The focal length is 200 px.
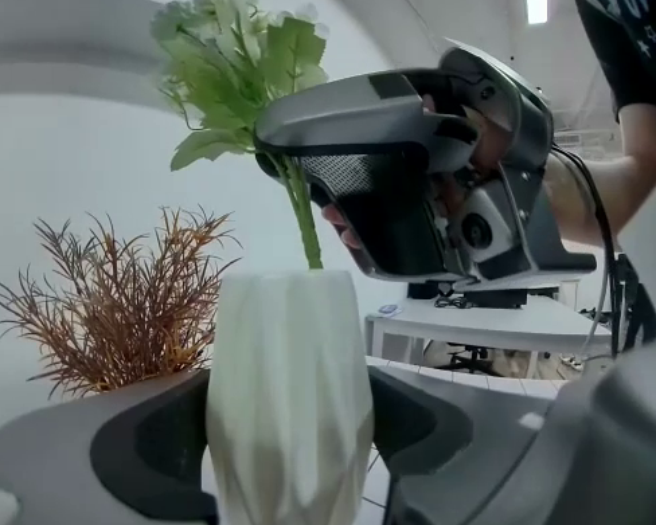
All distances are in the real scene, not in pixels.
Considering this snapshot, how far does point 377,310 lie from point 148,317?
0.974m

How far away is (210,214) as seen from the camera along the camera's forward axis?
383 millimetres

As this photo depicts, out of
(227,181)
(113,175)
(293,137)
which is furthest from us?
(227,181)

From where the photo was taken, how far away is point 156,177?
0.955ft

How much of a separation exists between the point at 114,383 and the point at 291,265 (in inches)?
19.02

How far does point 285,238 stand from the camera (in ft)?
1.819

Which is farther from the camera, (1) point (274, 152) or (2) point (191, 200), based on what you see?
(2) point (191, 200)

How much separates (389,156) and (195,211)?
1.310 ft

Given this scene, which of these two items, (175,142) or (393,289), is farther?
(393,289)

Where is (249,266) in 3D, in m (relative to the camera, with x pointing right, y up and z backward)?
(-0.184, -0.008, -0.454)

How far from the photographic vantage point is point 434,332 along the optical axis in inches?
31.01

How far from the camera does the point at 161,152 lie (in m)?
0.297

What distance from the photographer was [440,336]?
2.542ft

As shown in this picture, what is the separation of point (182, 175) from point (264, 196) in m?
0.211

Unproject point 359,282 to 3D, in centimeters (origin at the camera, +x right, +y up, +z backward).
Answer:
(13.8, -8.6, -88.5)

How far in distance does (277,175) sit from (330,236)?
620 millimetres

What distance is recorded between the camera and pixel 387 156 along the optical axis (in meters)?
0.098

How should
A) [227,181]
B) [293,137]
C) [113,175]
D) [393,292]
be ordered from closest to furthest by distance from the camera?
1. [293,137]
2. [113,175]
3. [227,181]
4. [393,292]

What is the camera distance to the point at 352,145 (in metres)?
0.091

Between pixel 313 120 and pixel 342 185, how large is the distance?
0.035 m

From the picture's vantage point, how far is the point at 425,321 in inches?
32.73

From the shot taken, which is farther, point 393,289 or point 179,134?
point 393,289

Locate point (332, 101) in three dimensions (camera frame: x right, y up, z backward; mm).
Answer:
(5, 71, -78)
